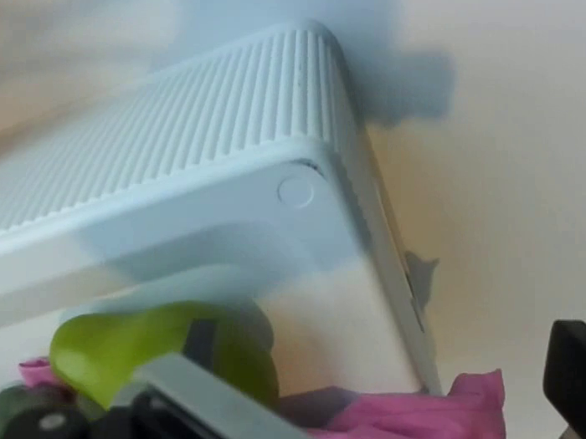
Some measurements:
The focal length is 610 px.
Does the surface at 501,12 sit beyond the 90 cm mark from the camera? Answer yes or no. no
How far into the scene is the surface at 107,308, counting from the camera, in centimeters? 26.7
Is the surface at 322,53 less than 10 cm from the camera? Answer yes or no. no
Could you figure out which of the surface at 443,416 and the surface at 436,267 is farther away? surface at 436,267
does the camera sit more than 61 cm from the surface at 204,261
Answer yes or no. no
